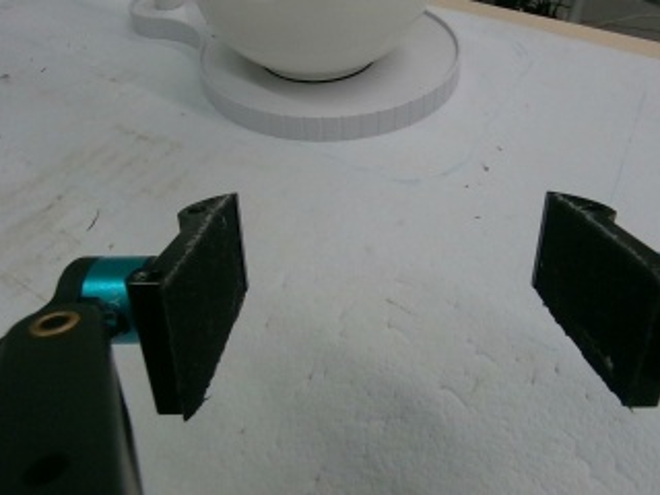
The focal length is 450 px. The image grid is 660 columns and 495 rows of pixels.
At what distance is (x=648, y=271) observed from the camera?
2.88 inches

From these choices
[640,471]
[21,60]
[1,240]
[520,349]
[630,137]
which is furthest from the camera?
[21,60]

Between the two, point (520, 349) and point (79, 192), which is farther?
point (79, 192)

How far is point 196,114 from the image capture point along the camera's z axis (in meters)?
0.266

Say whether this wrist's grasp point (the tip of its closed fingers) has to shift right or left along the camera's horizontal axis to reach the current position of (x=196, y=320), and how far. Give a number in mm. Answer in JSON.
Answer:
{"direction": "left", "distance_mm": 40}

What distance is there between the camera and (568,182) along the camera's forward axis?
21.2 centimetres

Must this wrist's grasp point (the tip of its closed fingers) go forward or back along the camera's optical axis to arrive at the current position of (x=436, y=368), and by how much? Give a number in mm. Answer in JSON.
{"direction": "forward", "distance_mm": 43}

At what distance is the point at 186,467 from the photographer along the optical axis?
5.49 inches

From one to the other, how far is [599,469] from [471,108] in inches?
7.66

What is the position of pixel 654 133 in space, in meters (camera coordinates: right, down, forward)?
(0.177, -0.062, 0.233)

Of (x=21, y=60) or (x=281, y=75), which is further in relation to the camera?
(x=21, y=60)

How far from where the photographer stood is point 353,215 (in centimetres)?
20.5

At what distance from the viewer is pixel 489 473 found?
0.131 m

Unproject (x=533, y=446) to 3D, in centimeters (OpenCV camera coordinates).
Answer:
(6.3, 6.2, 13.5)

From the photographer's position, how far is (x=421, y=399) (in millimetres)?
148

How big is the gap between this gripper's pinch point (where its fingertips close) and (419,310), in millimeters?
64

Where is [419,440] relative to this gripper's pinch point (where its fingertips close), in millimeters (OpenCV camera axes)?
(13, 54, 28)

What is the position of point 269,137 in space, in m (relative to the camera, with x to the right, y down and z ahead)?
(-0.033, -0.060, 0.248)

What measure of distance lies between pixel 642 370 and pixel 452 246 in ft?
0.380

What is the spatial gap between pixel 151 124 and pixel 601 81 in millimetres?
273

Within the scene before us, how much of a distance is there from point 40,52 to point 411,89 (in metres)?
0.267

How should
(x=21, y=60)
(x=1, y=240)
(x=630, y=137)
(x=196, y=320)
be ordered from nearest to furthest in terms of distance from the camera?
(x=196, y=320) → (x=1, y=240) → (x=630, y=137) → (x=21, y=60)

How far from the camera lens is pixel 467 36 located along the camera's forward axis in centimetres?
31.4

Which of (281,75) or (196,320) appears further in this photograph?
(281,75)

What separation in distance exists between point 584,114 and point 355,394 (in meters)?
0.209

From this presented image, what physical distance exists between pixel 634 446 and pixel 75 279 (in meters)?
0.159

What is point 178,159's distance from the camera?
23.9 centimetres
